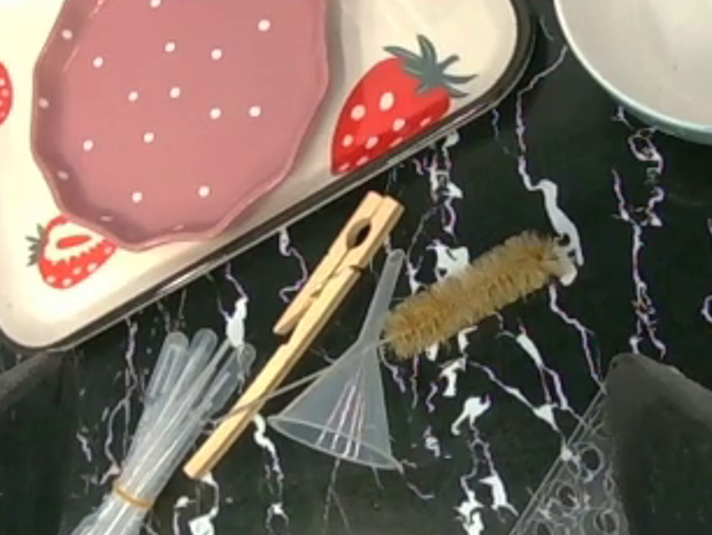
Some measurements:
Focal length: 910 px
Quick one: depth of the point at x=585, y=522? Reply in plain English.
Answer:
I'd say 40.3 cm.
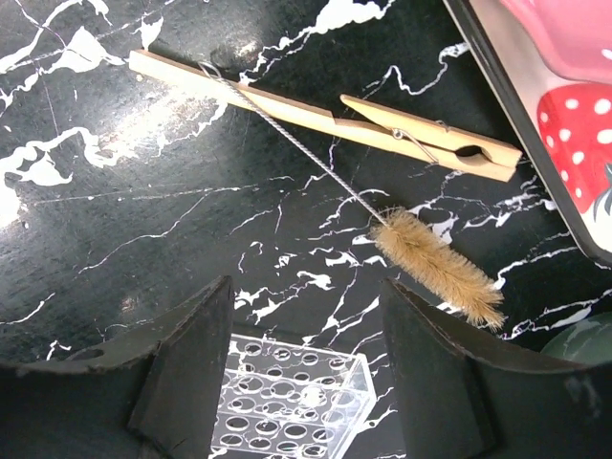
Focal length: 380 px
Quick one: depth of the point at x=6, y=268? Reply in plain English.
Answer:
I'd say 20.3 cm.
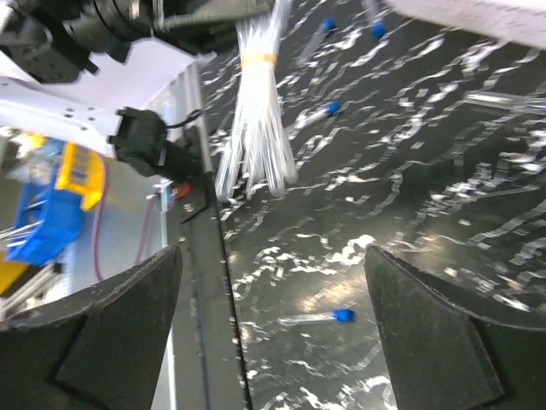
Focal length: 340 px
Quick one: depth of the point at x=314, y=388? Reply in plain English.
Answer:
I'd say 34.5 cm.
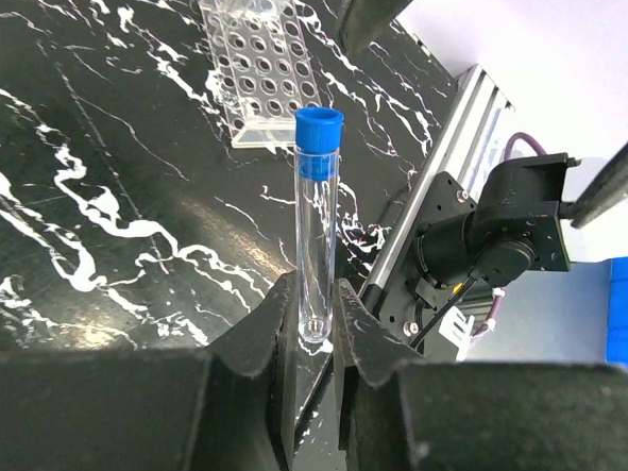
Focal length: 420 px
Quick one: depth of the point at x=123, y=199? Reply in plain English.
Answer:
I'd say 28.2 cm.
